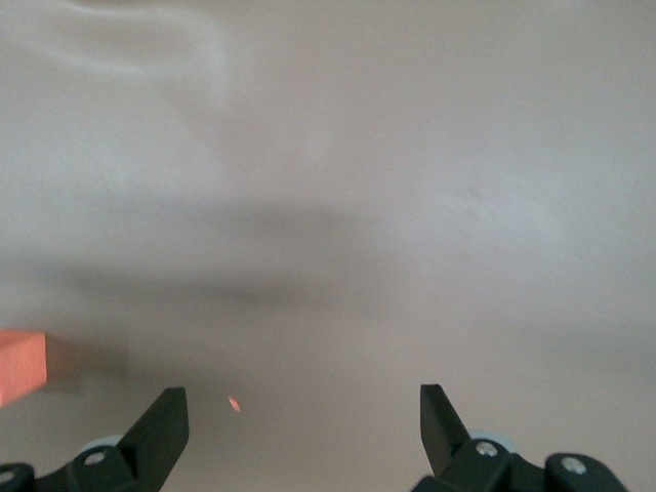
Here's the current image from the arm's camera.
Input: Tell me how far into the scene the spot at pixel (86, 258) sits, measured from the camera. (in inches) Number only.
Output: 18.3
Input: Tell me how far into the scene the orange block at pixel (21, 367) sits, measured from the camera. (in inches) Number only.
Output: 17.8
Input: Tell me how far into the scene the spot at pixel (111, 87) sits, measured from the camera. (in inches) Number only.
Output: 17.5
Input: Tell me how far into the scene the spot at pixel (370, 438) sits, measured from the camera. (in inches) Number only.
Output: 17.6
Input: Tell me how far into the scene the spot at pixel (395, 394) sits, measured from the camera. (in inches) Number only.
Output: 17.2
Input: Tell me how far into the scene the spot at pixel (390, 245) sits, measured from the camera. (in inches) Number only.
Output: 16.7
